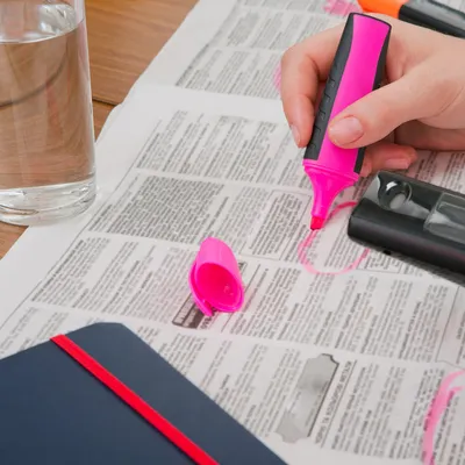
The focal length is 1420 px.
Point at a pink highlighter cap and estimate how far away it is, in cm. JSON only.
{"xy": [216, 278], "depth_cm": 67.5}
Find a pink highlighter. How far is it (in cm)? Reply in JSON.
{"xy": [335, 99], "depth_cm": 70.6}
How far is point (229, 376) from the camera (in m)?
0.632
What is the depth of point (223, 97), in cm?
80.8
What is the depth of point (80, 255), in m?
0.693
